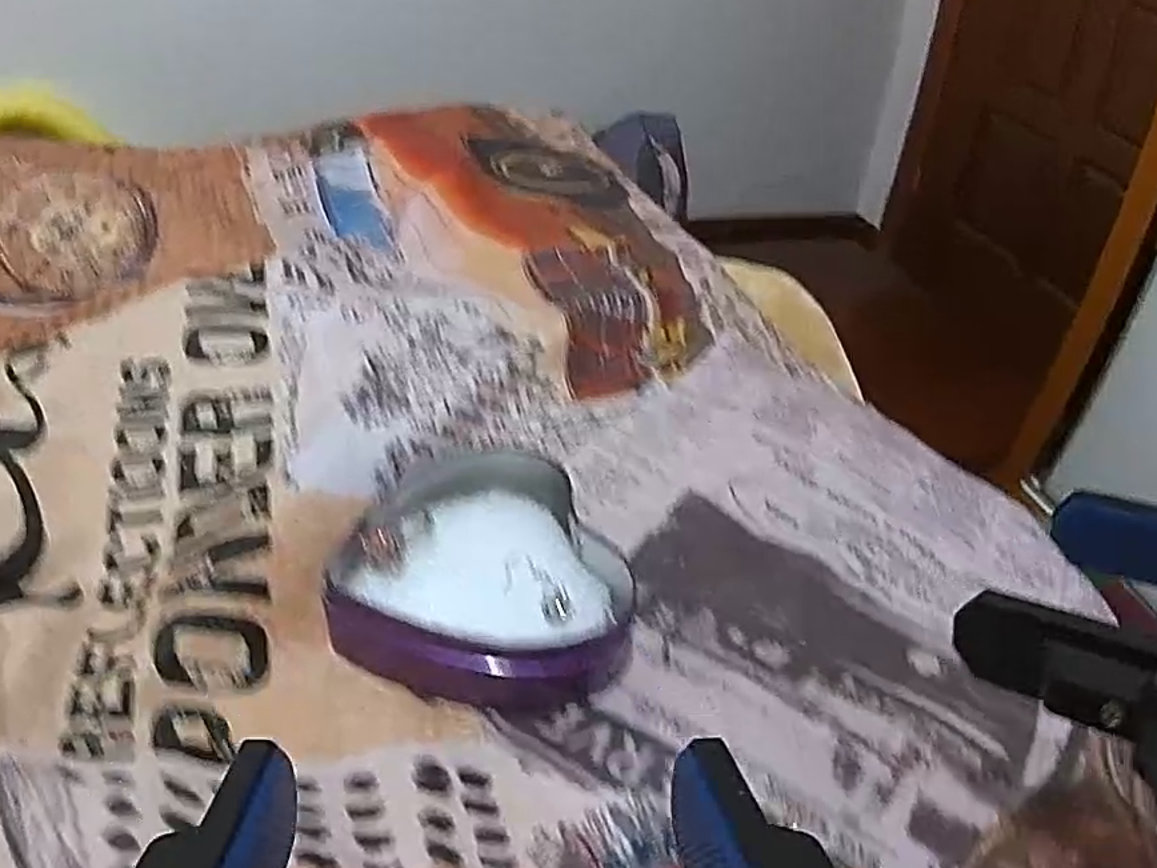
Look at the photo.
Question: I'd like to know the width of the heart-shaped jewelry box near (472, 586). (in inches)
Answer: 3.9 inches

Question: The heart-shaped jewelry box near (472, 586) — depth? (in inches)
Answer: 10.8 inches

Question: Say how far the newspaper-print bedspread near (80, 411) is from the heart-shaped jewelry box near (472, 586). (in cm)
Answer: 19.1 centimetres

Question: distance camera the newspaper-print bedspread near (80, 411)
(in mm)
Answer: 321 millimetres

